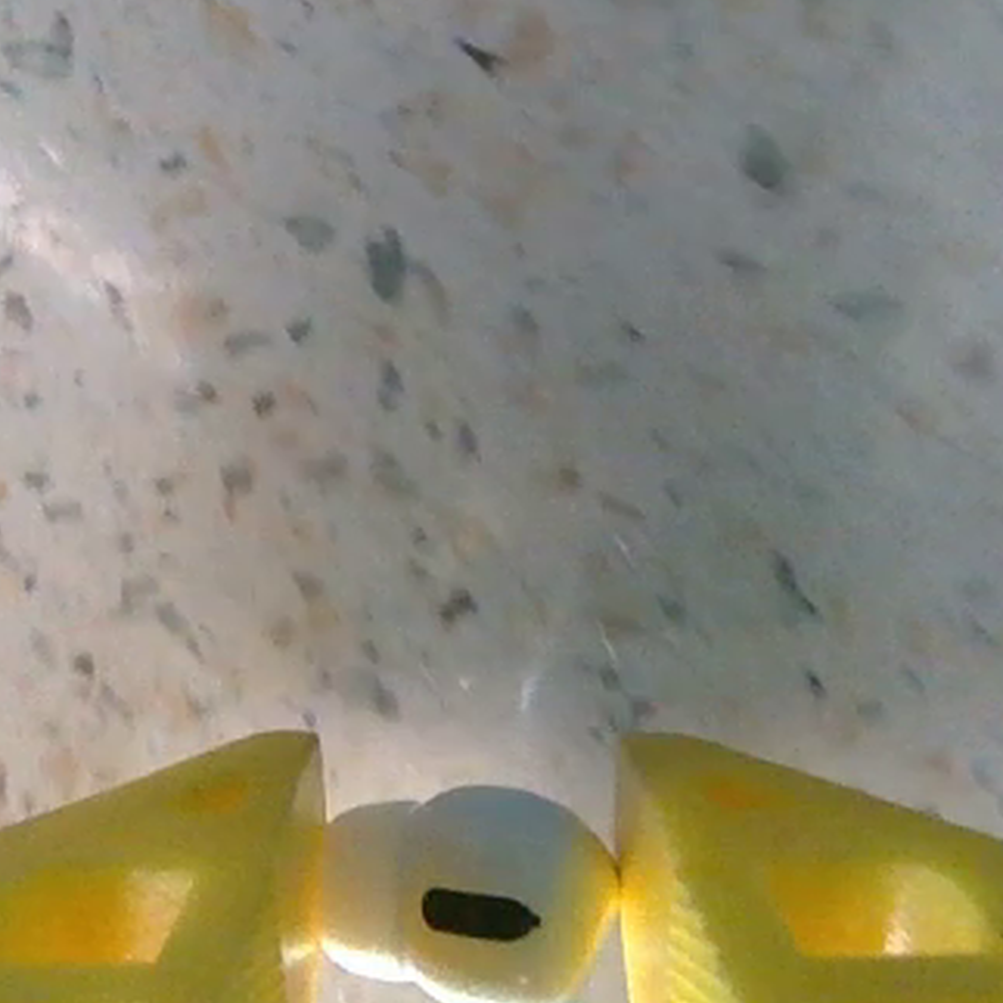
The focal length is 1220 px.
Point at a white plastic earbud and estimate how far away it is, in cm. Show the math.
Position in the image: (479, 895)
Edges: (425, 989), (502, 788)
Size in pixels = √((502 - 425)² + (989 - 788)²) = 215 px
Physical size ≈ 1.6 cm
Depth = focal length × physical size / size in pixels = 1220 × 1.6 / 215 = 9.1 cm
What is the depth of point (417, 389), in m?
0.089
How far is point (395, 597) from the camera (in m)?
0.098
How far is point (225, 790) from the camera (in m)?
0.079
